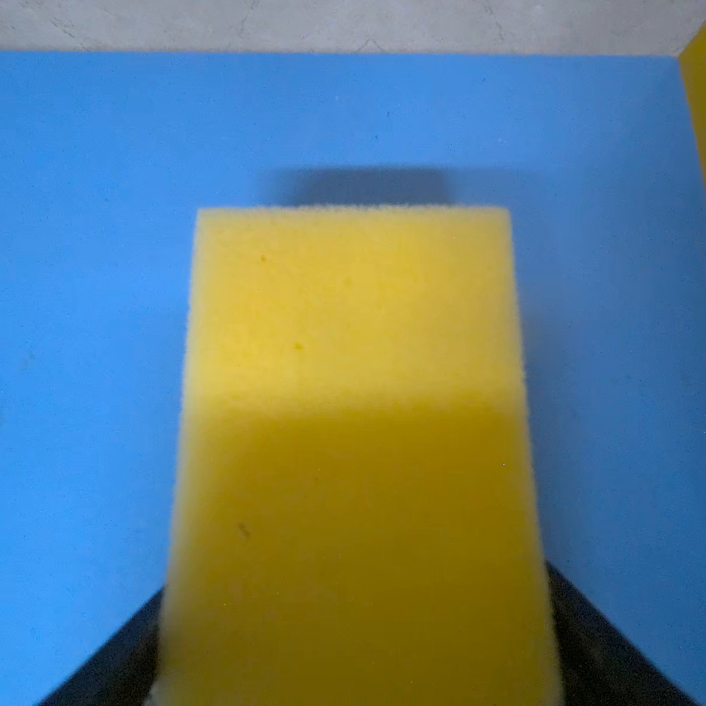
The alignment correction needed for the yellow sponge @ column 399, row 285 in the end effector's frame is 0.3 in right and 2.4 in up.
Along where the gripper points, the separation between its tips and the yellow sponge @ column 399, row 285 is 0.8 in.
